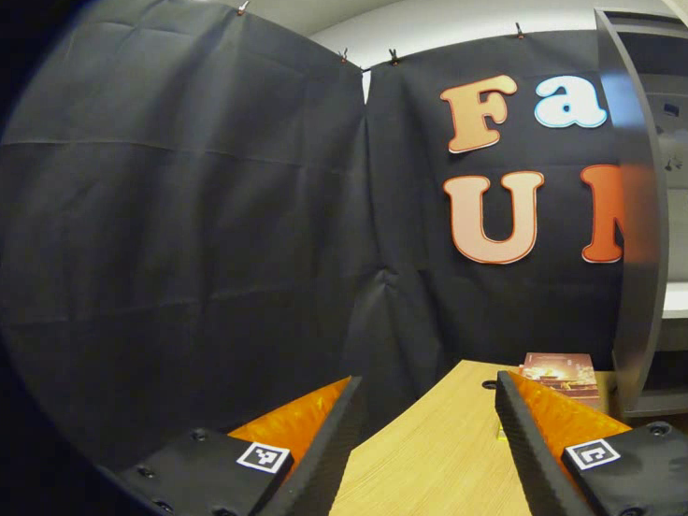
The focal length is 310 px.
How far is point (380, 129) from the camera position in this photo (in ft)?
3.489

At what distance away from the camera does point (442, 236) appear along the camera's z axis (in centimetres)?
98.2

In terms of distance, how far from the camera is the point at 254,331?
2.436ft

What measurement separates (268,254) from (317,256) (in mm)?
173

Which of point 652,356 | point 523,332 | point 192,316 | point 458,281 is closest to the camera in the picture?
point 652,356

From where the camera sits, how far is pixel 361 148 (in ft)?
3.543

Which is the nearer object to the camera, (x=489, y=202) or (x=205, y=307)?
(x=205, y=307)

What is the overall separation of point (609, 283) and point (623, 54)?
683 mm

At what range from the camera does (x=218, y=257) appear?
0.685m

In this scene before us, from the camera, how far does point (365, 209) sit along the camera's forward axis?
104.9 centimetres

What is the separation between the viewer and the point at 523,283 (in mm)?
781

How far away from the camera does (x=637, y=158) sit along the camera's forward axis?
0.300 metres

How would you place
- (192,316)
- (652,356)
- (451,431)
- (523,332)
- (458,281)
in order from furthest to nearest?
(458,281)
(523,332)
(192,316)
(451,431)
(652,356)

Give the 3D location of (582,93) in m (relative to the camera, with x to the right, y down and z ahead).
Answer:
(0.704, -0.598, 0.572)

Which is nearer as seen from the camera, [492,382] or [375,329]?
[492,382]

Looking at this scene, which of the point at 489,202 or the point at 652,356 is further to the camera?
the point at 489,202

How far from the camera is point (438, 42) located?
941mm

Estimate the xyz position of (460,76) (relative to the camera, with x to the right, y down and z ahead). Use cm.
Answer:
(38.3, -77.4, 85.8)

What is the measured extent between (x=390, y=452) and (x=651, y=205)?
692 millimetres

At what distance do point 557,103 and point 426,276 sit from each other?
829 millimetres

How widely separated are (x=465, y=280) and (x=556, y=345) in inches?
15.64

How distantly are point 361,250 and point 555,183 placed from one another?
0.678 m

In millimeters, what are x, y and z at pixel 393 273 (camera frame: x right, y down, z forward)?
(173, 63, 1053)
